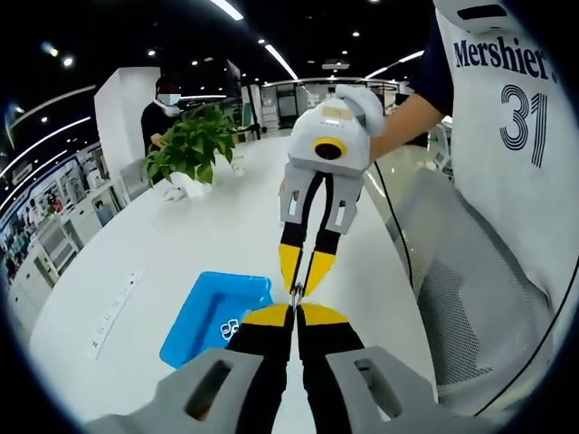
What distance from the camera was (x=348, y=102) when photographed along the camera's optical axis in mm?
145

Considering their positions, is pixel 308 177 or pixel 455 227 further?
pixel 455 227

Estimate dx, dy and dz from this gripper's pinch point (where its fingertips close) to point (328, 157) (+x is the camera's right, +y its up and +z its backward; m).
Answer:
(0.029, 0.110, -0.042)

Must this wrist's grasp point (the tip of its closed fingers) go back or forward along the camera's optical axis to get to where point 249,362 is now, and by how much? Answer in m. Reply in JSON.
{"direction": "back", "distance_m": 0.066}

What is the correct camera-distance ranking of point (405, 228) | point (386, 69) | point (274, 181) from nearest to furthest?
point (405, 228) < point (274, 181) < point (386, 69)

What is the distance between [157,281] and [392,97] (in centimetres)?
690.6

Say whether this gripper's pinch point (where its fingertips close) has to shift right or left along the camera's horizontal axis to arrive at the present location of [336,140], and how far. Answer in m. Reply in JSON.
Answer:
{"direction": "right", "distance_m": 0.032}

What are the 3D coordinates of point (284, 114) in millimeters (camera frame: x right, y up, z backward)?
(-243, 3443, -5715)

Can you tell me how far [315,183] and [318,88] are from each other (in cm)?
651.7

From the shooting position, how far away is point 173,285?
12.52 inches

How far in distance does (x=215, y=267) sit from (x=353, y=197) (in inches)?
11.99

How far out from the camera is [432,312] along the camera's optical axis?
220mm

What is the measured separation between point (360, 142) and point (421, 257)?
28.9 cm

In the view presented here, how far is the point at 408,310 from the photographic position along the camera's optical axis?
0.226m

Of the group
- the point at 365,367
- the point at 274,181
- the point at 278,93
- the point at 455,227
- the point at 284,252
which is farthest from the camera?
the point at 278,93

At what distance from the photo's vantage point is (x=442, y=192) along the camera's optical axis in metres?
0.275

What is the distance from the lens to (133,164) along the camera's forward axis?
5.394 feet

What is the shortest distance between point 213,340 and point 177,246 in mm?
296

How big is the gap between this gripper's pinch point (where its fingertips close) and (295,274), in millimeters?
62

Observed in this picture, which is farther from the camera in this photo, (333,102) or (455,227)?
(455,227)

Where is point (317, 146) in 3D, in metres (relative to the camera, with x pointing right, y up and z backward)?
(0.021, 0.058, -0.150)

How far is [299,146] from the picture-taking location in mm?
157

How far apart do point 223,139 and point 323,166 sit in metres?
0.528

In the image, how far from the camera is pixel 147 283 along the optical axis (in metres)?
0.319

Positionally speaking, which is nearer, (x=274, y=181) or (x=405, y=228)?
(x=405, y=228)

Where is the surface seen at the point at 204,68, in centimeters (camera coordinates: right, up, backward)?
(-199.9, 343.0, -302.5)

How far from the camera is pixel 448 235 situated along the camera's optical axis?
254mm
